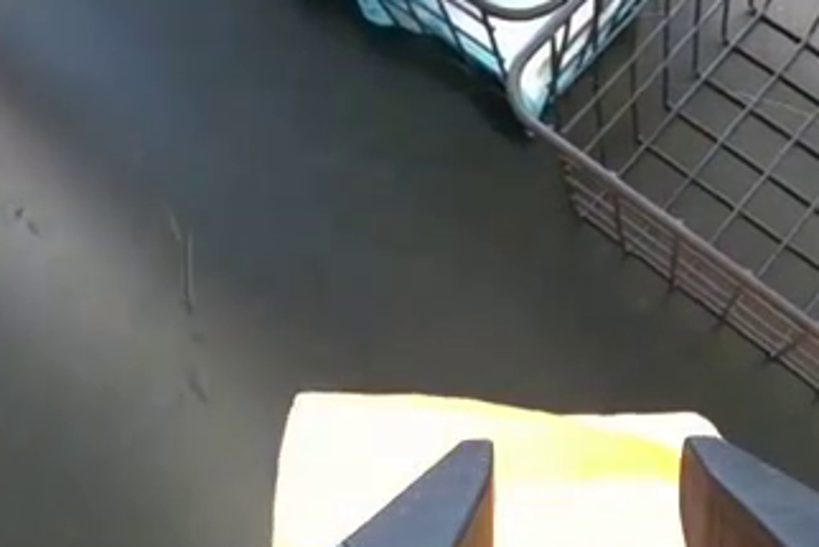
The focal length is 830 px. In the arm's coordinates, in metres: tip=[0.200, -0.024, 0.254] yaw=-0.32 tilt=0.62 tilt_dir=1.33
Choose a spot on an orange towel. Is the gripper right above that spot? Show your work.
Orange towel: at (573, 487)
Spot straight below the gripper: (588, 538)
Gap right in the image ≈ -0.006 m
Gap up in the image ≈ 0.022 m
Image right, in the arm's axes = (cos(yaw), sin(yaw)) = (cos(-0.32), sin(-0.32)) = (0.949, -0.315)
Image up, in the arm's axes = (-sin(yaw), cos(yaw)) = (0.315, 0.949)
Move = gap right × image right + gap up × image up = -0.006 × (0.949, -0.315) + 0.022 × (0.315, 0.949) = (0.001, 0.023) m
Goal = tip + move = (0.200, -0.024) + (0.001, 0.023) = (0.201, -0.001) m
Distance to move = √(0.001² + 0.023²) = 0.023 m
Lined up (within 0.02 m)? 0.023 ≥ 0.02, so no
